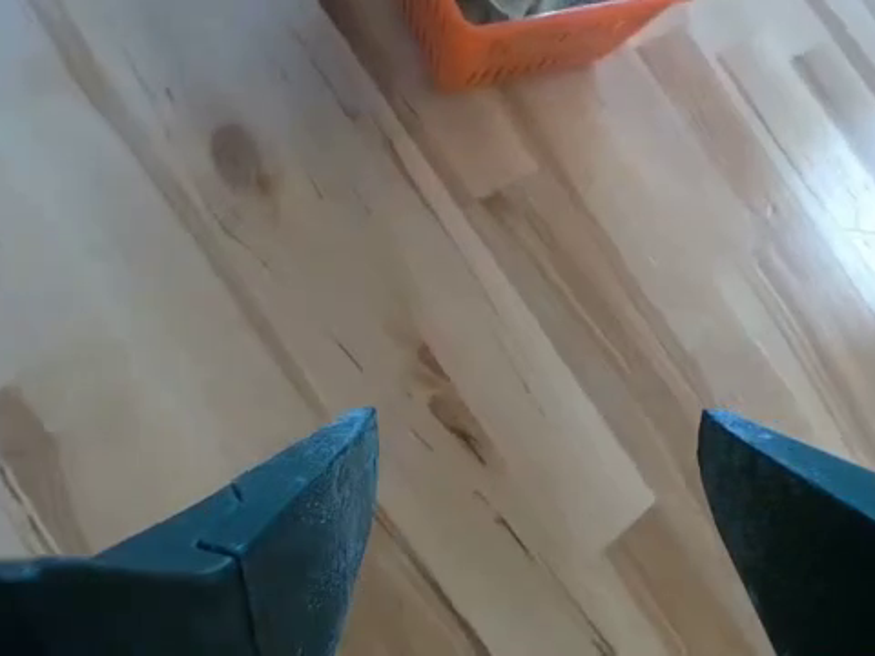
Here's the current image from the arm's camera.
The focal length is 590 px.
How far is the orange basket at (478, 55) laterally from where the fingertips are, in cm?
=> 1.5 left
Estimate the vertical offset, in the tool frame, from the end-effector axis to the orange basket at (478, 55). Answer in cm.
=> 7.4 up
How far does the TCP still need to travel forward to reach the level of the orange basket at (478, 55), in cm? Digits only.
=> 14.5
